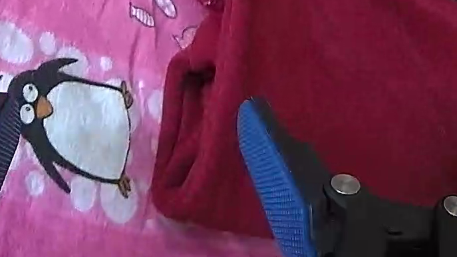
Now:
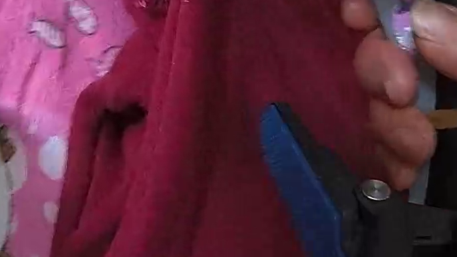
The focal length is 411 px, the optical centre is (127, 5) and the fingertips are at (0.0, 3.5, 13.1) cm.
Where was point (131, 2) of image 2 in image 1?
out of view
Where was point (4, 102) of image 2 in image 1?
[120, 64]
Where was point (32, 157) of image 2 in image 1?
[143, 105]
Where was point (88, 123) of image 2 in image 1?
[176, 82]
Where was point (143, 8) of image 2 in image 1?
[208, 5]
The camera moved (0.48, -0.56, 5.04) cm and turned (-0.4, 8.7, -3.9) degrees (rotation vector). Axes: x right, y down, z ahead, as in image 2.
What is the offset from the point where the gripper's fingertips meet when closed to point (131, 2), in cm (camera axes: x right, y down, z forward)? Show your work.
In image 1: out of view, so can't triangulate
Estimated depth ~ 16.0 cm
Right of the camera = (x - centre x) * depth / focal length = (131 - 127) * 16.0 / 411 = 0.2 cm
Down from the camera = (y - centre y) * depth / focal length = (2 - 5) * 16.0 / 411 = -0.1 cm
Offset = (right, down, depth) - fingertips = (0.2, -0.1, 16.0) - (0.0, 3.5, 13.1) = (0.2, -3.6, 2.9) cm
Is that point where the fingertips would close? no
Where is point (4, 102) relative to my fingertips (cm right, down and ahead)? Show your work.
In image 1: (120, 64)
Lens distortion: too large to triangulate
Estimated depth ~ 11.6 cm
Right of the camera ~ -3.7 cm
Down from the camera ~ 2.9 cm
Offset = (right, down, depth) - fingertips = (-3.7, 2.9, 11.6) - (0.0, 3.5, 13.1) = (-3.7, -0.6, -1.5) cm
Is that point where the fingertips would close? maybe
